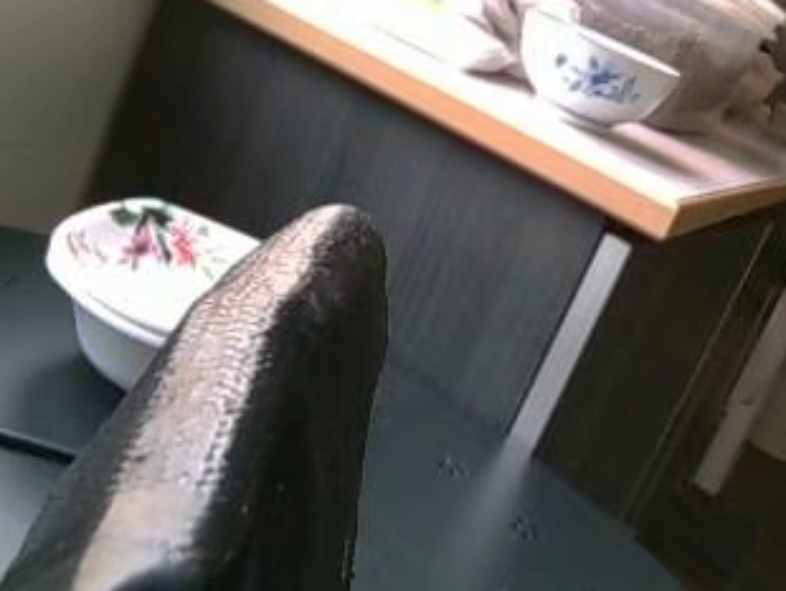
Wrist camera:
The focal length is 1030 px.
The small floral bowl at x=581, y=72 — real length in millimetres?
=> Around 106 millimeters
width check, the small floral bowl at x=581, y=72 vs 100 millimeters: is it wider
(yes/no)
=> No
